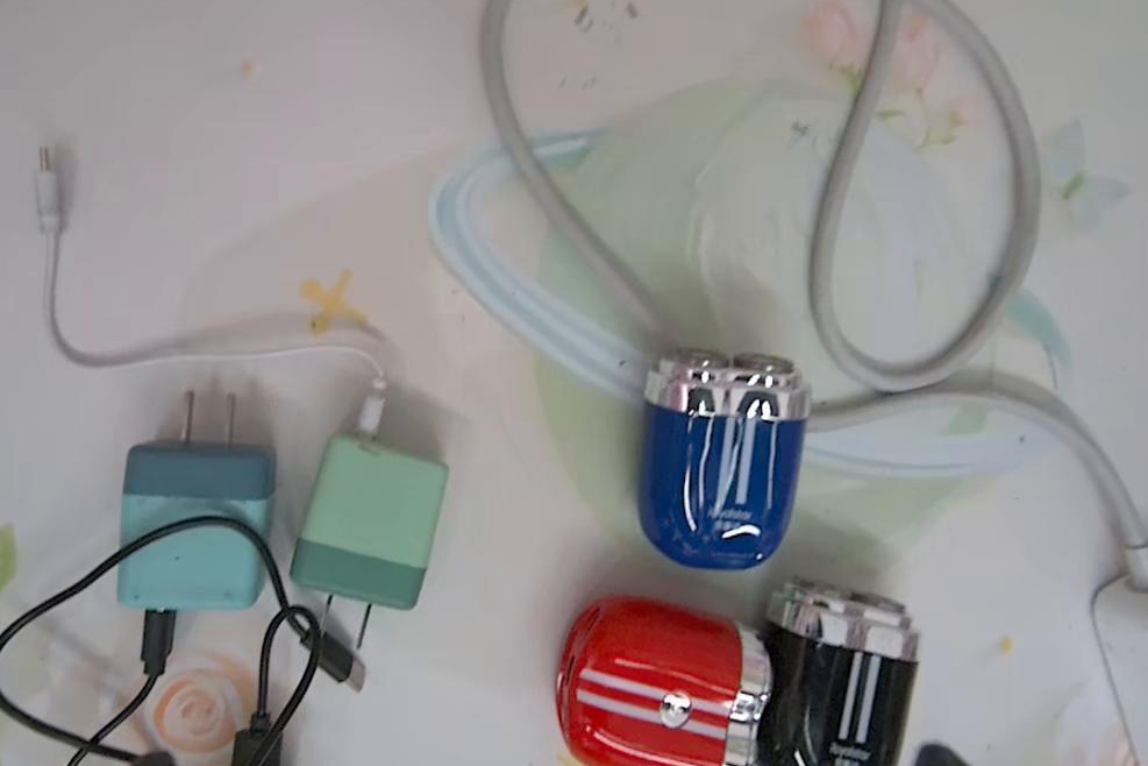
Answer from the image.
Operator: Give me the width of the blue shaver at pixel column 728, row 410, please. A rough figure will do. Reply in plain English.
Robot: Around 5 cm across.
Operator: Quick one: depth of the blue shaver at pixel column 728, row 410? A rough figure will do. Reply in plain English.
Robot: The blue shaver at pixel column 728, row 410 sits about 26 cm away.
